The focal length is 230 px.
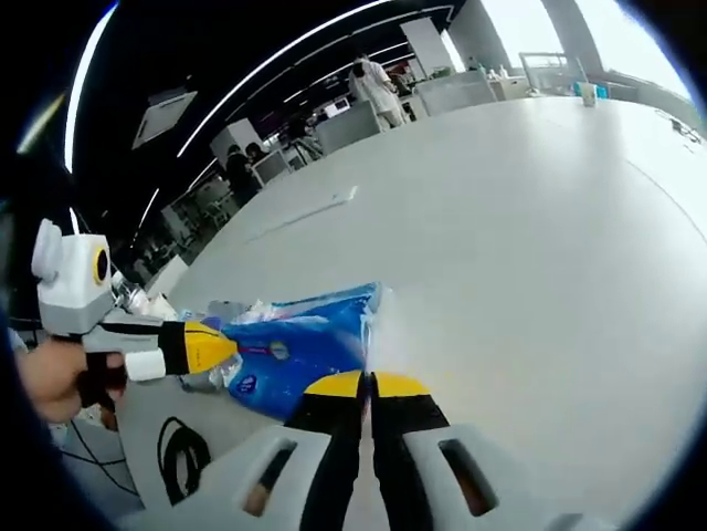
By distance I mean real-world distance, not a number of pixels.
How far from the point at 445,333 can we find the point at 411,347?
0.02m

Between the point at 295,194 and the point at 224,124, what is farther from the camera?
the point at 224,124

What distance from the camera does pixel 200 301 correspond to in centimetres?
36.8

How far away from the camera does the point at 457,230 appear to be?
18.7 centimetres

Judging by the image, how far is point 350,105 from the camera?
8.407ft

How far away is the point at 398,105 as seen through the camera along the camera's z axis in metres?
1.99

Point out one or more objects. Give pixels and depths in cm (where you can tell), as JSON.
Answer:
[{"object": "long white strip", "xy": [301, 215], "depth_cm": 40.8}, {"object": "blue tissue pack", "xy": [298, 353], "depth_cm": 14.6}, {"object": "black cable", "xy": [180, 451]}]

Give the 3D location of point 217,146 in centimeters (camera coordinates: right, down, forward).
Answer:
(-343.9, -287.7, 412.4)

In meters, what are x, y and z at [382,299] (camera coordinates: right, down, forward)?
(0.014, 0.022, 0.168)

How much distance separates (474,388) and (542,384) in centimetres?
3.6

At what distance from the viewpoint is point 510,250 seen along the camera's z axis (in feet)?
0.47

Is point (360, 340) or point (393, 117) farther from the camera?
point (393, 117)

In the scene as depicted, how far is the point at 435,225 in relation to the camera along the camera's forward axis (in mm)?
207

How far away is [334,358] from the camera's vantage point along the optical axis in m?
0.13

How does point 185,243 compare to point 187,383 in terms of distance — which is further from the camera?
point 185,243

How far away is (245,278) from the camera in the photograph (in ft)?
1.07

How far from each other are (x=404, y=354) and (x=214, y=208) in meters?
5.00

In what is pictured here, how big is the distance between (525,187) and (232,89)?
15.437 feet
